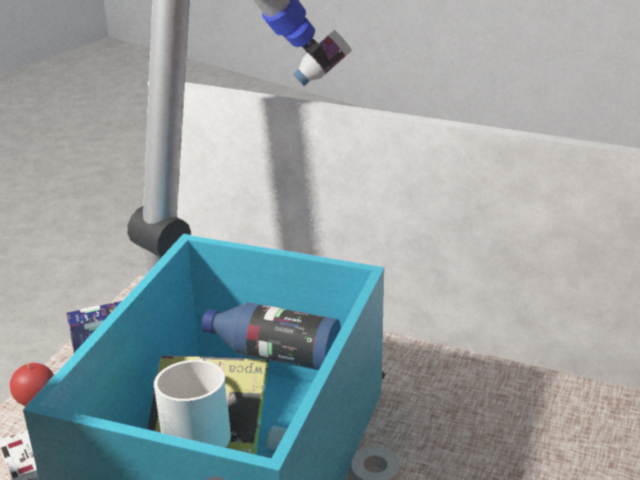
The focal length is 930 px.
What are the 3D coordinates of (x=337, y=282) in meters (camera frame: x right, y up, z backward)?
(0.024, -0.058, -1.280)

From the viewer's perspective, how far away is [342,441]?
1178 mm

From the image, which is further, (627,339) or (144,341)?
(627,339)

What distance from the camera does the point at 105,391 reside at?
1164 millimetres

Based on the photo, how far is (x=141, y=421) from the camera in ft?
4.18

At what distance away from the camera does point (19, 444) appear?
124.7 centimetres

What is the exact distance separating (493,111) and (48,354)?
219.0 centimetres

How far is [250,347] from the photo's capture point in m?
1.17

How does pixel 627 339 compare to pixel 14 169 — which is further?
pixel 14 169

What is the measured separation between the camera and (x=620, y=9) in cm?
351.8

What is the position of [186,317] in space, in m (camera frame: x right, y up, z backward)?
(-0.196, -0.114, -1.365)

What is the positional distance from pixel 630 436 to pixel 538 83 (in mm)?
2780

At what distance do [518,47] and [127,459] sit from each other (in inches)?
126.07

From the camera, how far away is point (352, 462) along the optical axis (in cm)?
122.3

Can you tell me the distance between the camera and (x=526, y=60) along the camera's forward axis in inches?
151.72

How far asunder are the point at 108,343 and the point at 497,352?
2.315ft

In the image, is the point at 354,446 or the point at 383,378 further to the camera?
the point at 383,378
